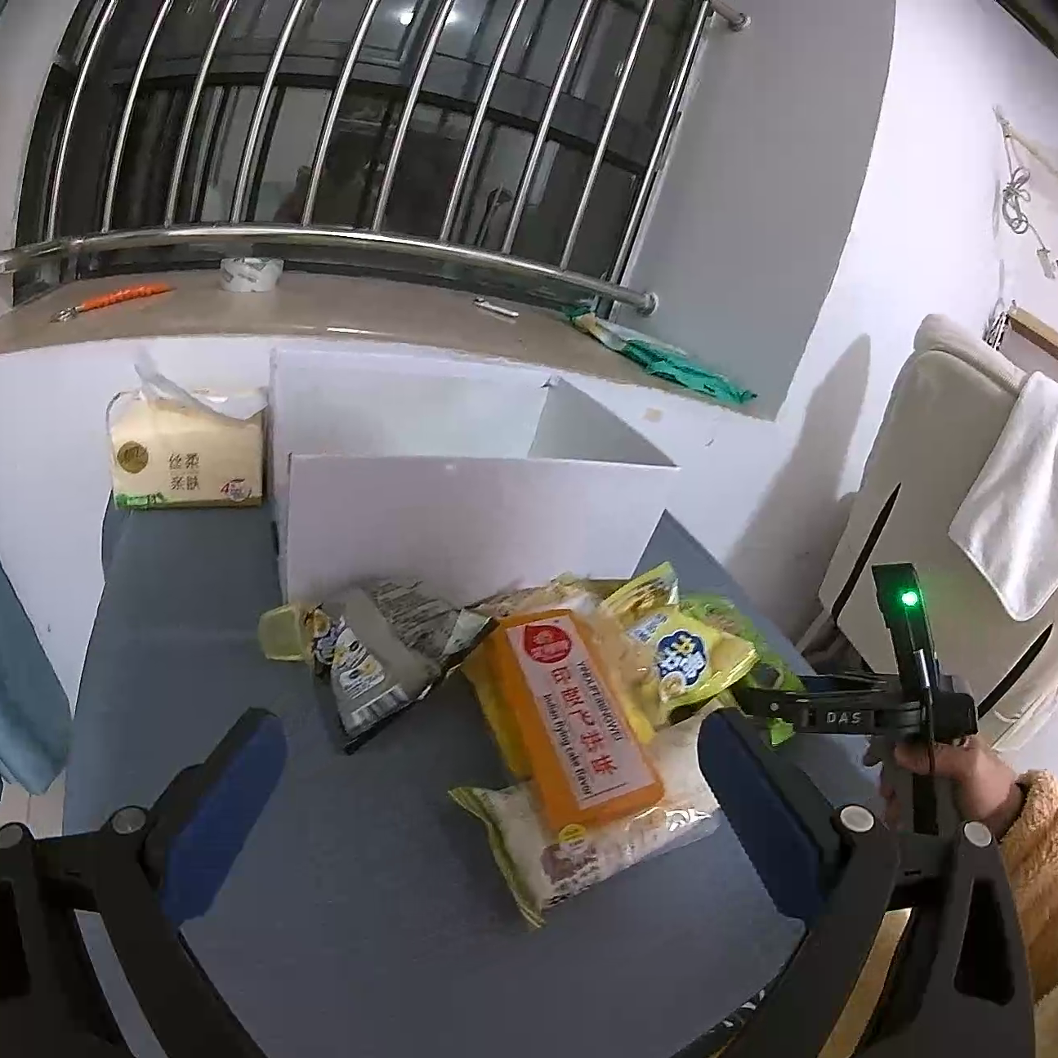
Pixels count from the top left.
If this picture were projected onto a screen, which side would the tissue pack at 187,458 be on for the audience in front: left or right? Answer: left
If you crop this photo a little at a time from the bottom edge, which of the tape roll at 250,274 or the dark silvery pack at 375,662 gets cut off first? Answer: the dark silvery pack
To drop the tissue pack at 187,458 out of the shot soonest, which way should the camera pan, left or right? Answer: right
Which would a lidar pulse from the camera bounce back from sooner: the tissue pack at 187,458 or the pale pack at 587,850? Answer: the pale pack
